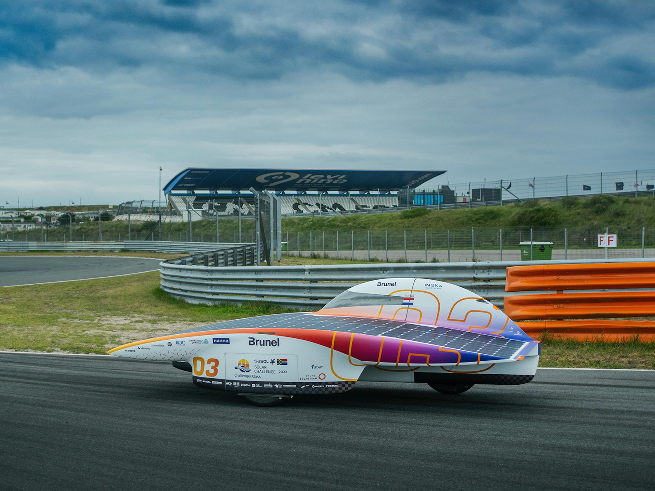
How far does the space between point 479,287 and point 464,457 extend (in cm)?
614

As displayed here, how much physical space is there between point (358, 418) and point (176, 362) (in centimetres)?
195

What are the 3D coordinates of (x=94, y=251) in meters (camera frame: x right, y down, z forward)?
(-18.73, 0.45, 48.33)

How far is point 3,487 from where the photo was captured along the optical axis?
3706 millimetres

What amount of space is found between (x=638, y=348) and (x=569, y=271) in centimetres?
139

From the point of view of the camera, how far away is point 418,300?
19.4ft

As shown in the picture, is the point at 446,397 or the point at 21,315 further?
the point at 21,315

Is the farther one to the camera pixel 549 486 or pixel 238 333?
pixel 238 333

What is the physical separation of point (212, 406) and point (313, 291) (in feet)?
21.0

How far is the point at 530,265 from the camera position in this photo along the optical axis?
348 inches

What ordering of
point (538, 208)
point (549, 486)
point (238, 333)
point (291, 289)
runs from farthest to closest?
point (538, 208)
point (291, 289)
point (238, 333)
point (549, 486)

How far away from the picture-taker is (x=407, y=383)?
625cm

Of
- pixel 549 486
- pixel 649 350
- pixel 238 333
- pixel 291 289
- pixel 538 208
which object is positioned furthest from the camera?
pixel 538 208

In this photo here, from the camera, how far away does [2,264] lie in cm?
3310

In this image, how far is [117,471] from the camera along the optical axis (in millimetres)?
3887

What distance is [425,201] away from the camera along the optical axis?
6289 cm

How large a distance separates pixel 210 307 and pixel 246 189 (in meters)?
59.9

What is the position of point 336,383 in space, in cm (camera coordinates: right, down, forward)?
(8, 122, 522)

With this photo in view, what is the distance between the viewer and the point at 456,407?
513 cm

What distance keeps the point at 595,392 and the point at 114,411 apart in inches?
175

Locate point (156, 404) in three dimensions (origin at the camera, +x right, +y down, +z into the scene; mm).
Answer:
(-1567, 1460, 5487)

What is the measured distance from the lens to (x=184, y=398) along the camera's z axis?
571 centimetres

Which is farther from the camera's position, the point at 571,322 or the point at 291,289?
the point at 291,289
